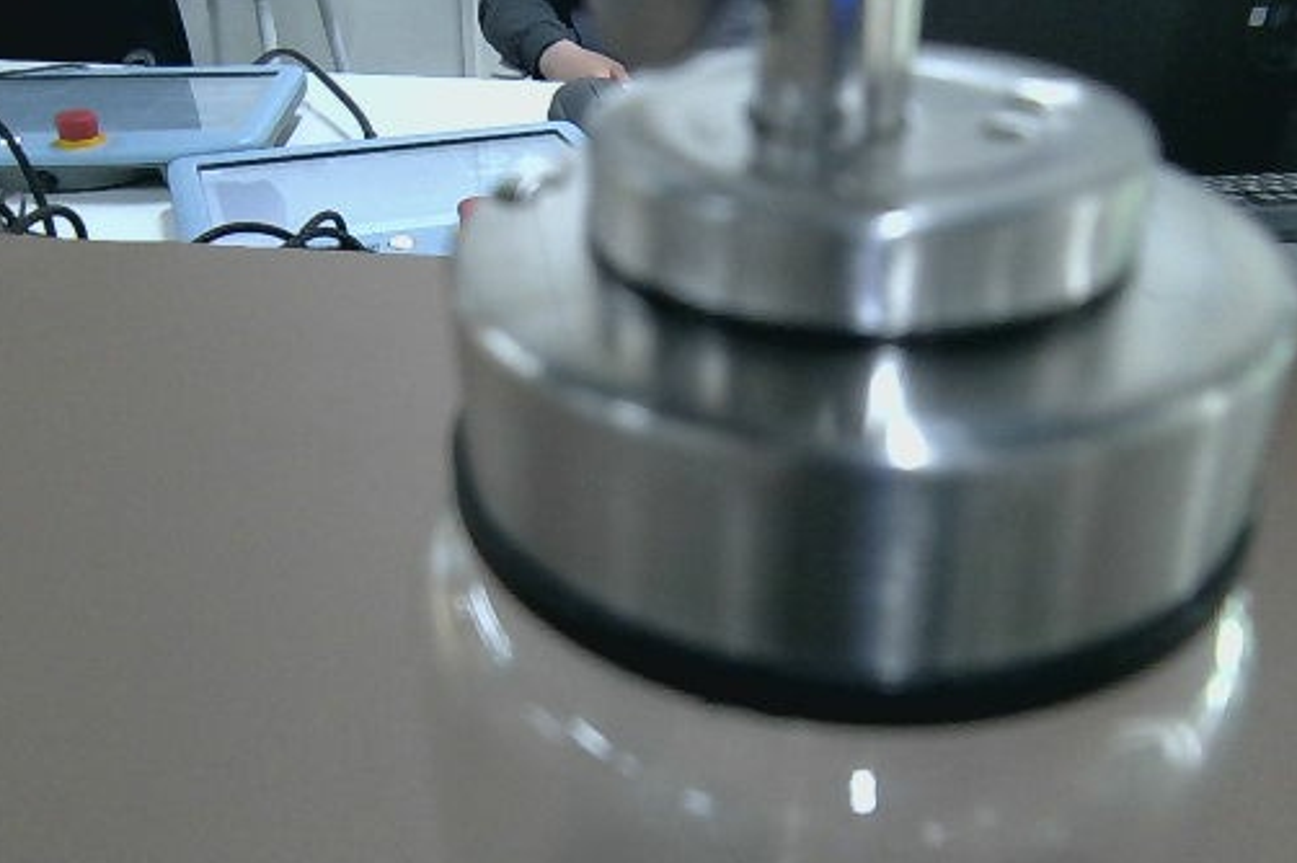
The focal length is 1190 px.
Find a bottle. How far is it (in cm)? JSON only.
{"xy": [835, 608], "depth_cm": 28.7}
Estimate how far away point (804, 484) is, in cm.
28.0
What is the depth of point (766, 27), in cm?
30.1
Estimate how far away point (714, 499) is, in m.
0.281
